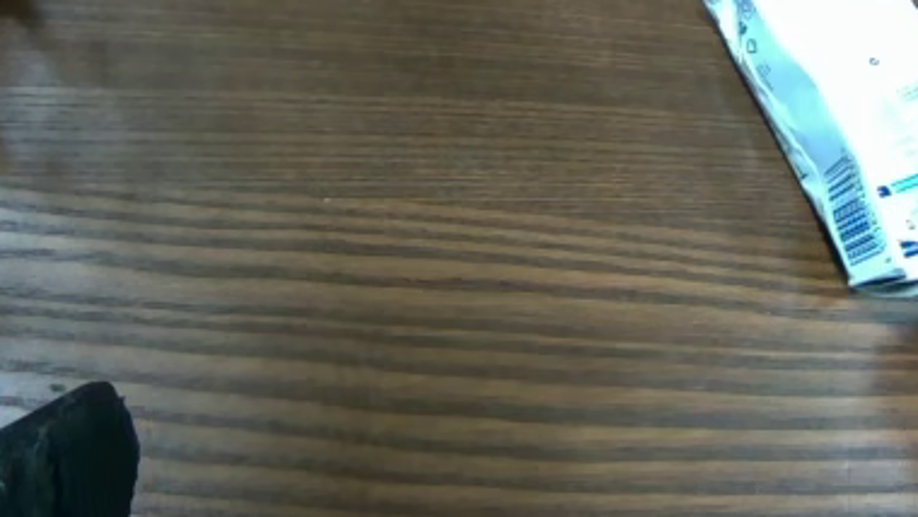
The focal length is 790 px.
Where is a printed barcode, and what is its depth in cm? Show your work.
Pixel: (858, 233)
Edges: (834, 164), (865, 258)
Apparent size = √((865 - 834)² + (258 - 164)²) = 99 px
Physical size ≈ 2.9 cm
Depth = focal length · physical size / apparent size = 790 · 2.9 / 99 = 23.1 cm
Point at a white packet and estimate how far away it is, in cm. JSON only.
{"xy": [824, 32], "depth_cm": 24.2}
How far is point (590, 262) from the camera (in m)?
0.218
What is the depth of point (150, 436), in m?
0.174
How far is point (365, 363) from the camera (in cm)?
19.2
